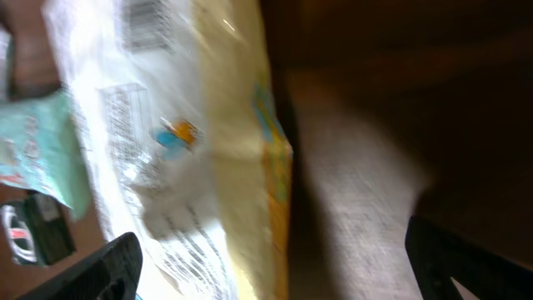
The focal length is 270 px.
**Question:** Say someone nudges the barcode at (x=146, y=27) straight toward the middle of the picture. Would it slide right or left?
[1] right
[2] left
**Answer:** 1

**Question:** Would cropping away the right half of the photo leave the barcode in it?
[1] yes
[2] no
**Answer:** 1

